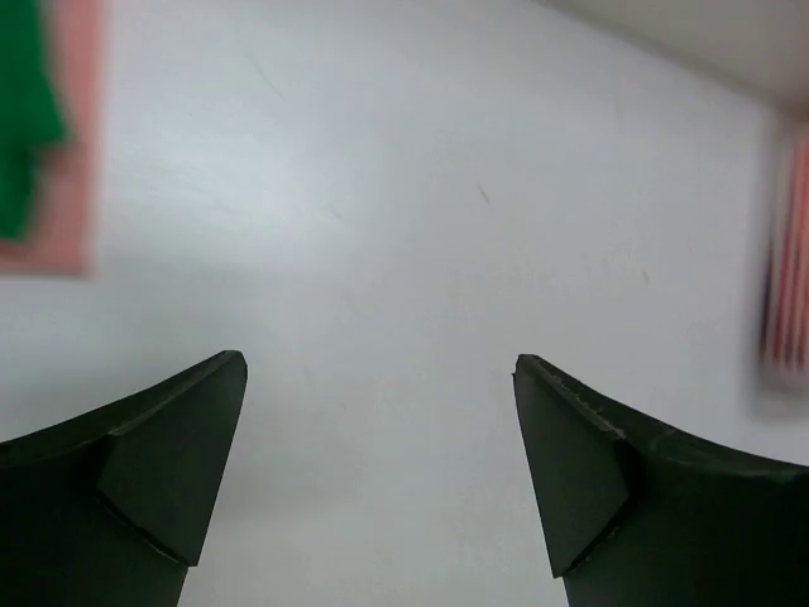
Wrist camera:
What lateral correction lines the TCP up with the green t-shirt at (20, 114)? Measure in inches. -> I'd say 7.6 in to the left.
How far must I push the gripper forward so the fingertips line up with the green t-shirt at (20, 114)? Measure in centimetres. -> 15.9 cm in the pointing direction.
